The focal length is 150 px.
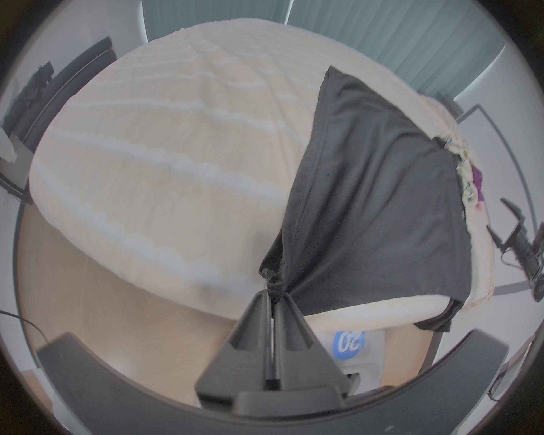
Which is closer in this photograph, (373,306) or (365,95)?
(373,306)

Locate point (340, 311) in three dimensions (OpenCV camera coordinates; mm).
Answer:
(61, 83, 108)

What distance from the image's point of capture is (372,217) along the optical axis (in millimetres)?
127

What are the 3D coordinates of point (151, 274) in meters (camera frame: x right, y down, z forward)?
(-0.094, 0.044, 0.090)

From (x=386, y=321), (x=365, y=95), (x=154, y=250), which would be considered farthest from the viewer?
(x=365, y=95)

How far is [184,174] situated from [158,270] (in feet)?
0.26

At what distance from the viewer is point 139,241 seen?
91 millimetres

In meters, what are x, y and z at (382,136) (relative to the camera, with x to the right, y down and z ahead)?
(0.154, -0.112, 0.159)

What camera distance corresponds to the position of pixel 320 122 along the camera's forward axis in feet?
0.48

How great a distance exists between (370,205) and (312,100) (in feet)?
0.55

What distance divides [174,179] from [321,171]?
0.13 meters

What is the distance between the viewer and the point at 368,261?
0.12 m

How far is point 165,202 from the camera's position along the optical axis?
0.10 metres

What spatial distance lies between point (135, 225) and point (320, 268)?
0.500 feet

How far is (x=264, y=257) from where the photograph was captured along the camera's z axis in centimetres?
10.4

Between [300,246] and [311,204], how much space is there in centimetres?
3.5

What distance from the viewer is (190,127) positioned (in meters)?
0.12

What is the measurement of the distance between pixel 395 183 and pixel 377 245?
3.34 inches

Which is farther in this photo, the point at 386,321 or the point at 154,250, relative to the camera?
the point at 386,321

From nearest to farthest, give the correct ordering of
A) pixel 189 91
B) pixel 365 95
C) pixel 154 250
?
pixel 154 250
pixel 189 91
pixel 365 95

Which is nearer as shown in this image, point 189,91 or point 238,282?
point 238,282

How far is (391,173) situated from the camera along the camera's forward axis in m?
0.14

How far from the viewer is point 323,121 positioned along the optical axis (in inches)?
5.76
